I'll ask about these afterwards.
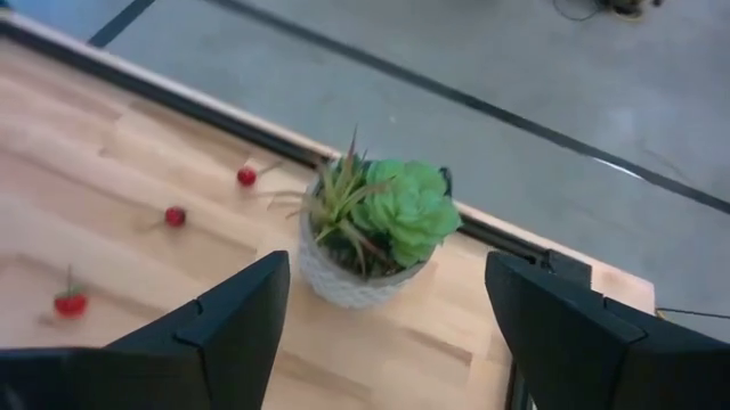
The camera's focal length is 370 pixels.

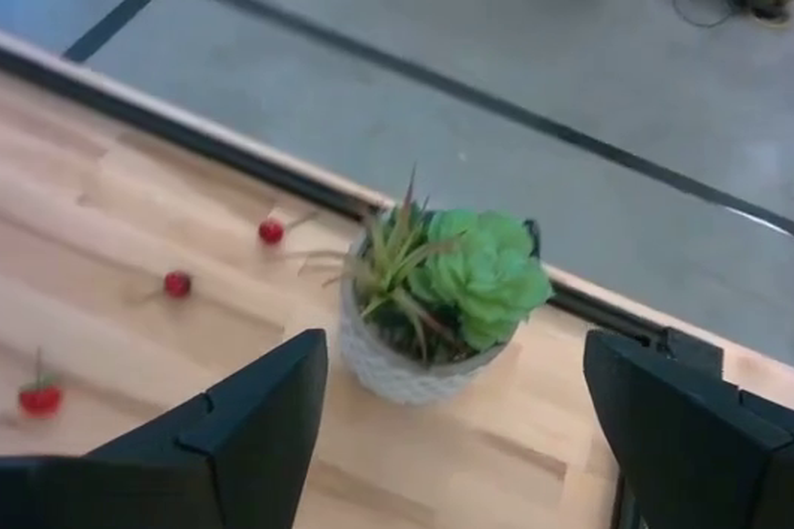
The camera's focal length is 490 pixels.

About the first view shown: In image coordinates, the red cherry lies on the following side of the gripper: left.
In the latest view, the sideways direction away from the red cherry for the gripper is right.
